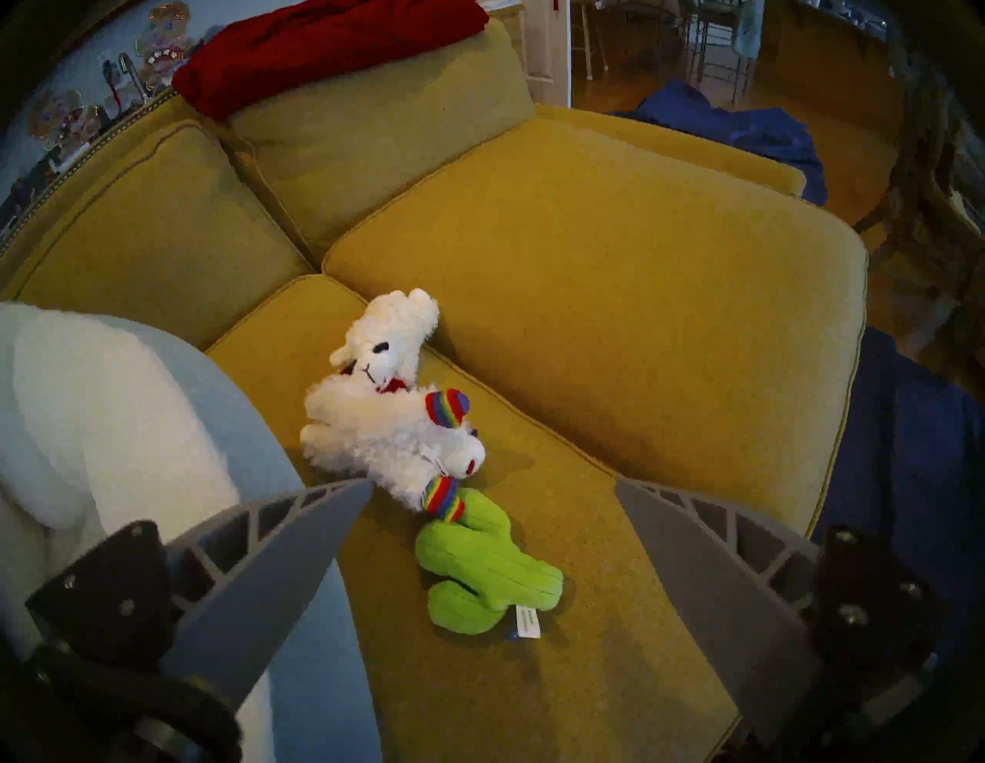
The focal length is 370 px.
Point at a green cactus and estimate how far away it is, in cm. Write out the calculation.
Pixel: (473, 552)
Endpoints: (430, 619), (512, 542)
Size in pixels = √((512 - 430)² + (619 - 542)²) = 112 px
True size ≈ 7.7 cm
Depth = focal length · true size / size in pixels = 370 · 7.7 / 112 = 25.4 cm
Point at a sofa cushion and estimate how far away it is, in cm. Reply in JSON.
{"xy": [329, 149], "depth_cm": 52.8}
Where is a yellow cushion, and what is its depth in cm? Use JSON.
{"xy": [668, 308], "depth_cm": 39.4}
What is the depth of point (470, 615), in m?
0.24
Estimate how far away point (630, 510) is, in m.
0.10
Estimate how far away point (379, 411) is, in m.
0.28
